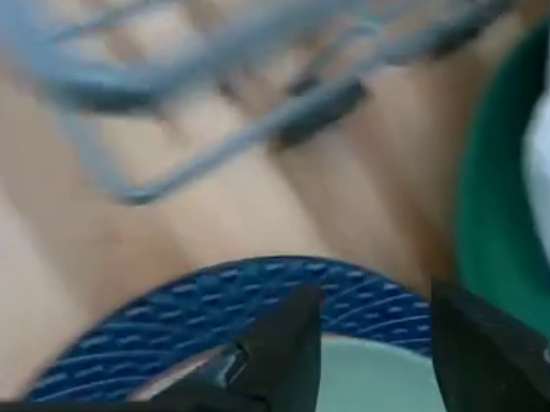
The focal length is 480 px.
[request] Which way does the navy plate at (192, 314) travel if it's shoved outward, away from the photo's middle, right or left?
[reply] left
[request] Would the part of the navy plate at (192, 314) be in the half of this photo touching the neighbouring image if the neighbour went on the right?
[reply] no
